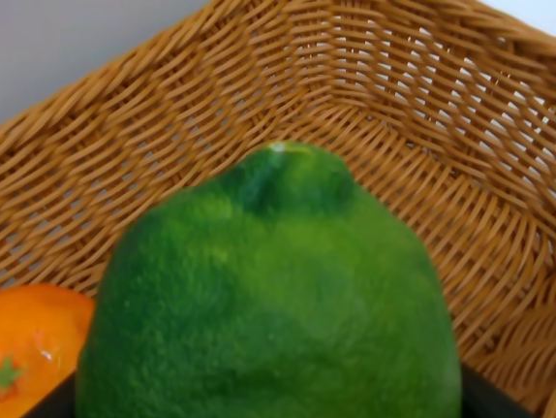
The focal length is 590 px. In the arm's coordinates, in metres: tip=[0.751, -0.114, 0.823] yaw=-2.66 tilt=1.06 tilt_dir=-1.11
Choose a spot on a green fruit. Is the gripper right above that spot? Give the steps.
Green fruit: pixel (270, 321)
Where the gripper would land: (267, 378)
Error right in the picture ≈ -0.003 m
Error up in the picture ≈ -0.016 m, ignoring height (the point only appears above the landing spot because of the viewpoint)
Picture right, in the arm's axes = (cos(yaw), sin(yaw)) = (cos(-2.66), sin(-2.66)) = (-0.886, -0.463)
Picture up, in the arm's axes = (-sin(yaw), cos(yaw)) = (0.463, -0.886)
Move = error right × picture right + error up × picture up = -0.003 × (-0.886, -0.463) + (-0.016) × (0.463, -0.886) = (-0.005, 0.016) m
Goal = tip + move = (0.751, -0.114) + (-0.005, 0.016) = (0.746, -0.098) m
Distance to move = √((-0.005)² + 0.016²) = 0.017 m
Lined up (within 0.02 m)? 0.017 < 0.02, so yes
